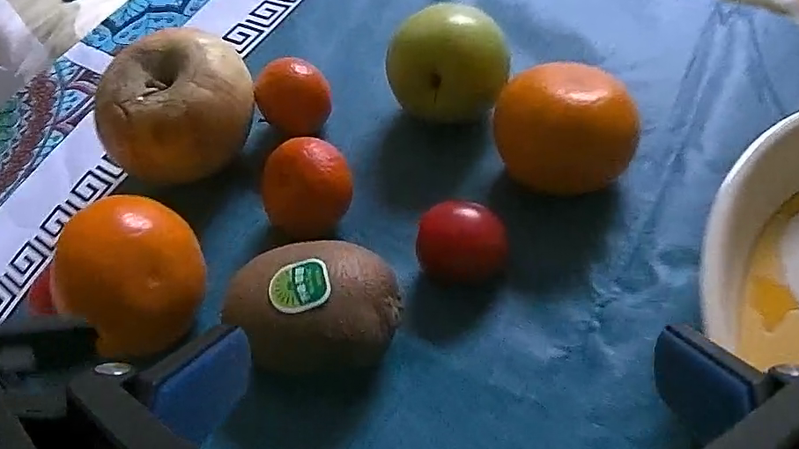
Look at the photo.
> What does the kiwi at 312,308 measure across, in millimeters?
around 44 millimeters
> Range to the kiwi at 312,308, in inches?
around 8.0 inches
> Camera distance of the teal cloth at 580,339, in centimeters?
around 22.5 centimeters
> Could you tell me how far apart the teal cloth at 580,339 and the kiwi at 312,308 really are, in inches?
around 3.7 inches
